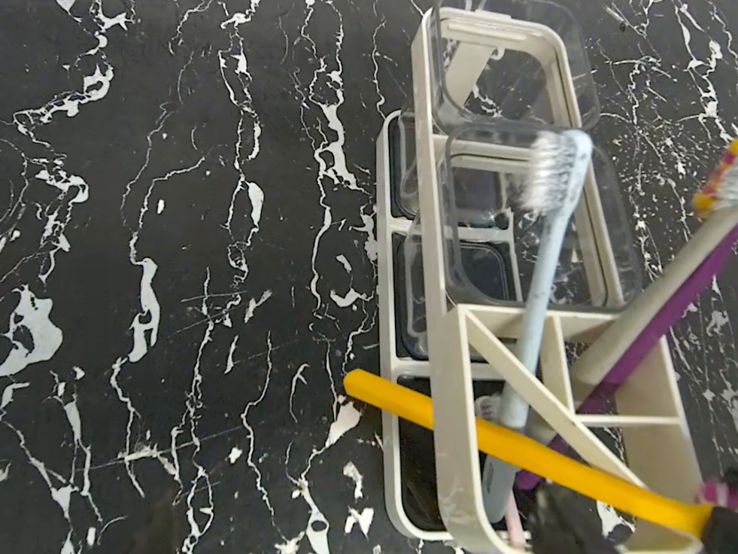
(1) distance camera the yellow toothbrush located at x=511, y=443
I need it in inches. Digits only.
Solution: 7
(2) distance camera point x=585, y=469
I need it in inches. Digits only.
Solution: 6
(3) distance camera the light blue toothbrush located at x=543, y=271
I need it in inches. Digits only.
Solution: 7
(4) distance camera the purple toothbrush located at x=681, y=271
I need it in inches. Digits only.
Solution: 7
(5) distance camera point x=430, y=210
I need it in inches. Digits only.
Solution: 8
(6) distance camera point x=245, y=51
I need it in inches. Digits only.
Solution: 13
